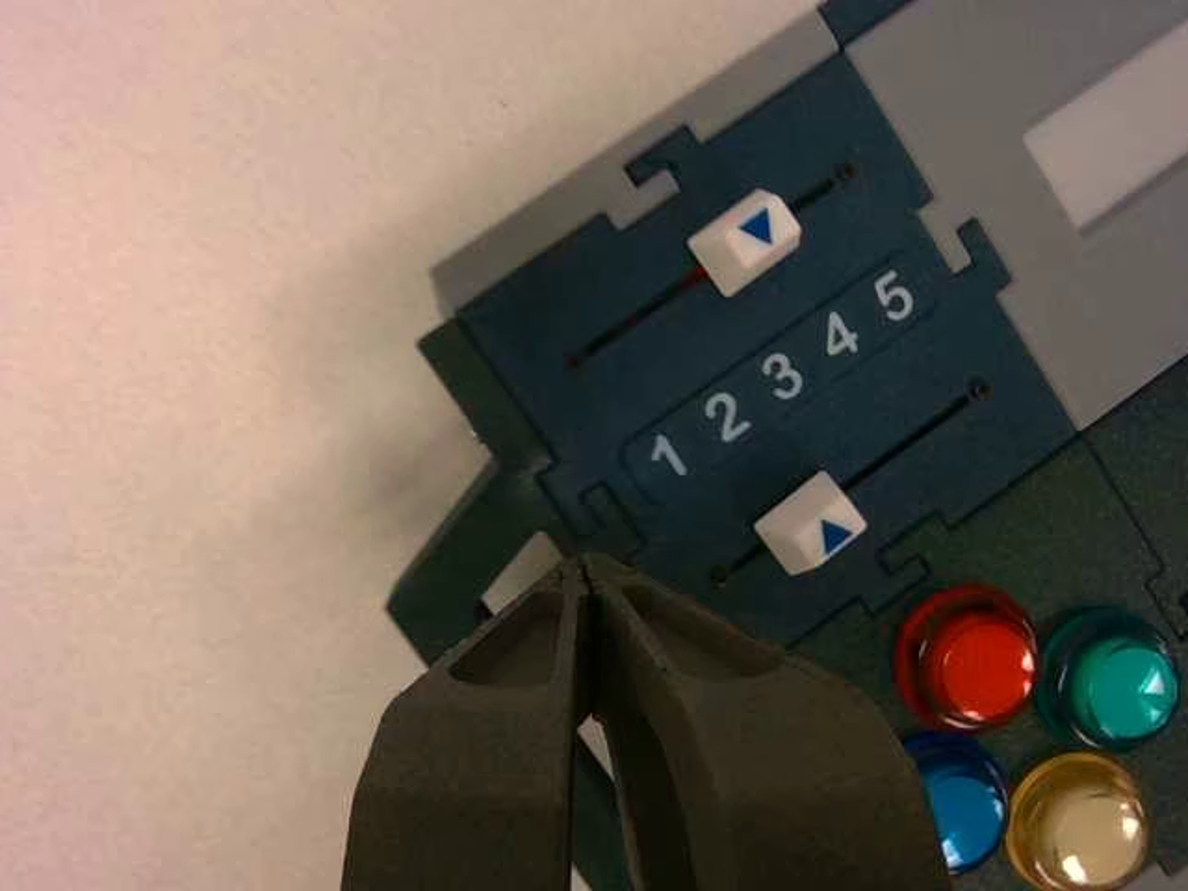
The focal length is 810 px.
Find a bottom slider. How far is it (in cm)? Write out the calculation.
Pixel: (808, 524)
Opposite edges: (774, 554), (847, 497)
Span in the image = √((847 − 774)² + (554 − 497)²) = 93 px
Real span ≈ 1.8 cm
Distance = focal length × real span / span in the image = 810 × 1.8 / 93 = 15.7 cm
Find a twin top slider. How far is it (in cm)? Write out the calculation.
Pixel: (745, 238)
Opposite edges: (706, 271), (787, 210)
Span in the image = √((787 − 706)² + (271 − 210)²) = 101 px
Real span ≈ 1.9 cm
Distance = focal length × real span / span in the image = 810 × 1.9 / 101 = 15.2 cm
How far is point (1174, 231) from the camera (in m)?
0.177
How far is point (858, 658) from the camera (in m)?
0.175
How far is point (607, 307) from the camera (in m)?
0.166
